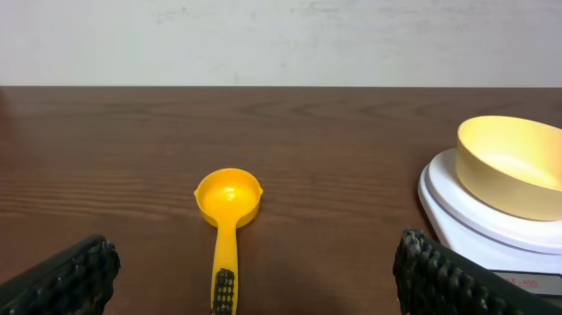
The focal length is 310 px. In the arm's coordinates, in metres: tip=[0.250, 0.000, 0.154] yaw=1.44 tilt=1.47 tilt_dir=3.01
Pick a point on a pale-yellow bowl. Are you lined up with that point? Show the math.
Pale-yellow bowl: at (509, 146)
Spot straight below the gripper: below the image
Error right in the image ≈ 0.268 m
Error up in the image ≈ 0.215 m
Image right, in the arm's axes = (cos(yaw), sin(yaw)) = (cos(1.44), sin(1.44)) = (0.130, 0.991)
Image up, in the arm's axes = (-sin(yaw), cos(yaw)) = (-0.991, 0.130)
Move = error right × image right + error up × image up = 0.268 × (0.130, 0.991) + 0.215 × (-0.991, 0.130) = (-0.178, 0.294) m
Target = tip + move = (0.250, 0.000) + (-0.178, 0.294) = (0.072, 0.294) m
Distance to move = √((-0.178)² + 0.294²) = 0.344 m
Lined up (within 0.02 m)? 0.344 ≥ 0.02, so no
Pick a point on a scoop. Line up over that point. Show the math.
Scoop: at (228, 191)
Spot straight below the gripper: below the image
Error right in the image ≈ -0.031 m
Error up in the image ≈ 0.193 m
Image right, in the arm's axes = (cos(yaw), sin(yaw)) = (cos(1.44), sin(1.44)) = (0.130, 0.991)
Image up, in the arm's axes = (-sin(yaw), cos(yaw)) = (-0.991, 0.130)
Move = error right × image right + error up × image up = -0.031 × (0.130, 0.991) + 0.193 × (-0.991, 0.130) = (-0.195, -0.006) m
Target = tip + move = (0.250, 0.000) + (-0.195, -0.006) = (0.055, -0.006) m
Distance to move = √((-0.195)² + (-0.006)²) = 0.195 m
Lined up already (within 0.02 m)? 0.195 ≥ 0.02, so no
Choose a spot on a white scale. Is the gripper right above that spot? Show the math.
White scale: at (507, 242)
Spot straight below the gripper: below the image
Error right in the image ≈ 0.210 m
Error up in the image ≈ 0.113 m
Image right, in the arm's axes = (cos(yaw), sin(yaw)) = (cos(1.44), sin(1.44)) = (0.130, 0.991)
Image up, in the arm's axes = (-sin(yaw), cos(yaw)) = (-0.991, 0.130)
Move = error right × image right + error up × image up = 0.210 × (0.130, 0.991) + 0.113 × (-0.991, 0.130) = (-0.085, 0.223) m
Target = tip + move = (0.250, 0.000) + (-0.085, 0.223) = (0.165, 0.223) m
Distance to move = √((-0.085)² + 0.223²) = 0.239 m
Lined up (within 0.02 m)? 0.239 ≥ 0.02, so no
